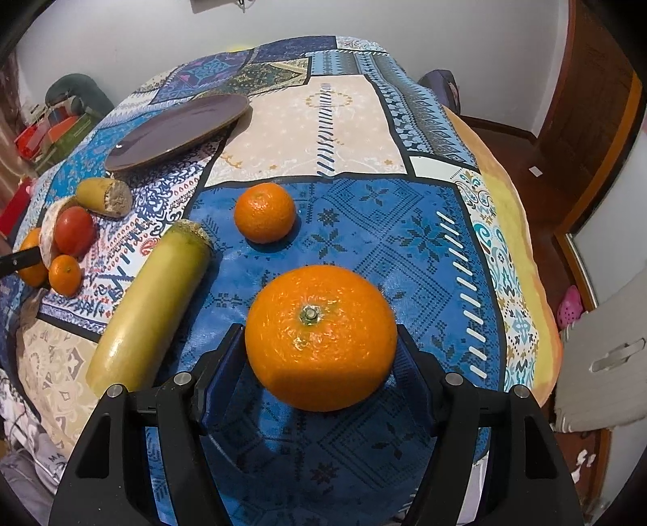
Could you tell me how far apart the big orange at (x=321, y=338) and the spot at pixel (x=498, y=387) really are? Report lengths in m. Round it.
0.11 m
the spot at pixel (x=253, y=394) further from lens than the big orange at (x=321, y=338)
Yes
How far from the camera would you say the spot at pixel (x=498, y=387) is? Report lengths in m. Round it.
0.10 m
